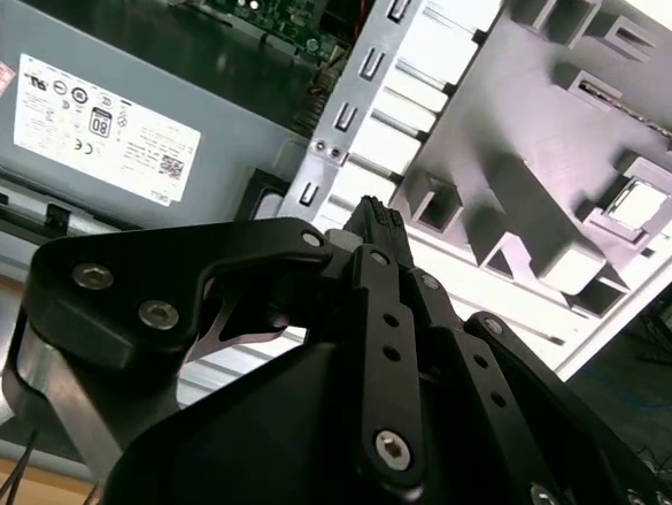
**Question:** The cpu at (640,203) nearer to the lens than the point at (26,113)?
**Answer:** no

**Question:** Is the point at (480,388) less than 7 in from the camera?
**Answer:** yes

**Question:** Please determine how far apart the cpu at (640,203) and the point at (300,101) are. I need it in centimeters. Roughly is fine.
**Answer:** 29 cm

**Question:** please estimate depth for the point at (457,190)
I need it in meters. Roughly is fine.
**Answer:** 0.36 m

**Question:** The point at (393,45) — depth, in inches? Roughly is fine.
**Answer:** 7 in

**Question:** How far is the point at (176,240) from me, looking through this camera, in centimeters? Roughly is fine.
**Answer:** 9 cm

